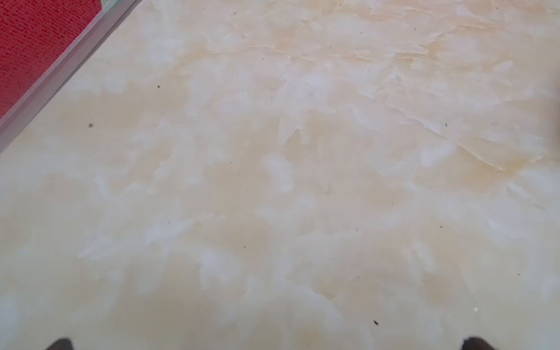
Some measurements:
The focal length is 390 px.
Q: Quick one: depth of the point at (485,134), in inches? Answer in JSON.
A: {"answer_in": 9.0}
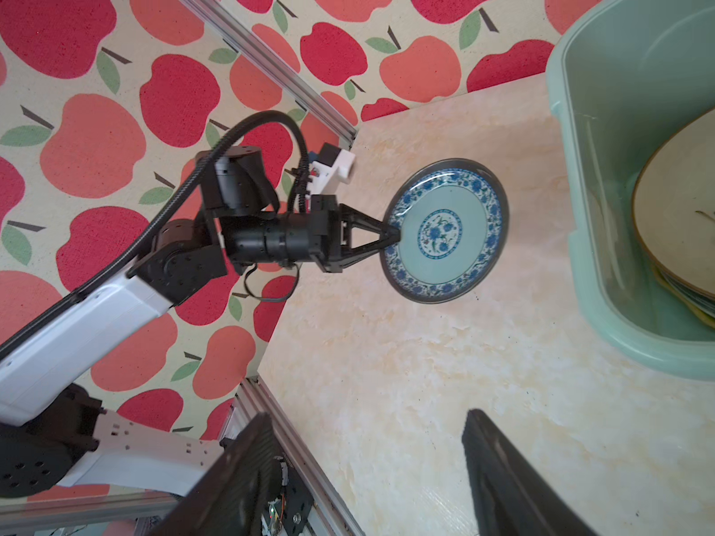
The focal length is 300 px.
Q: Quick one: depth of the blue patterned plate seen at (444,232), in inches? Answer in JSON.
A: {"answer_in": 13.3}
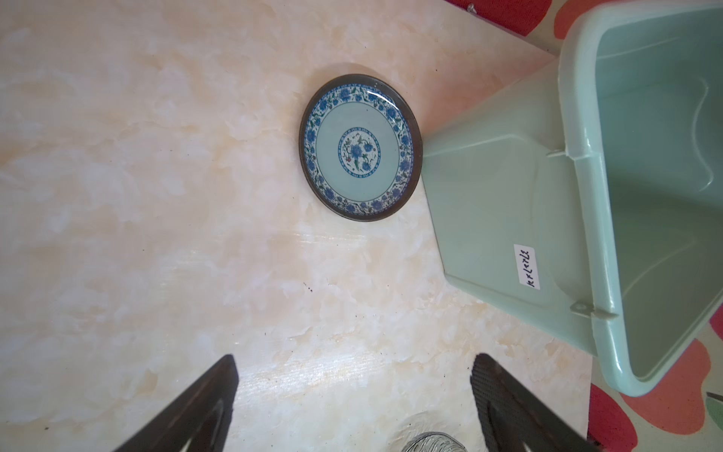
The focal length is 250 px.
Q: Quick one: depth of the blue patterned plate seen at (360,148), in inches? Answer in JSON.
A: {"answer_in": 11.7}
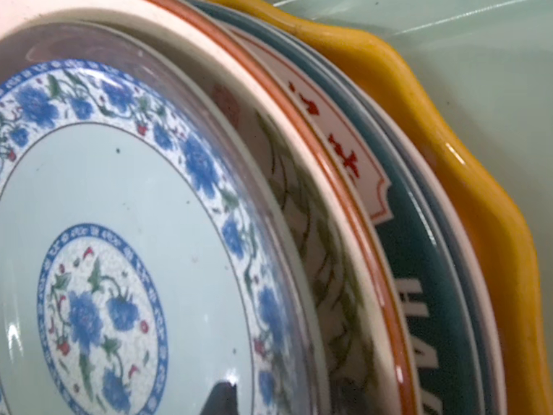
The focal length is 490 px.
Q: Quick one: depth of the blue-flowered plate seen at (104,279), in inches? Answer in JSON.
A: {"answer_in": 5.3}
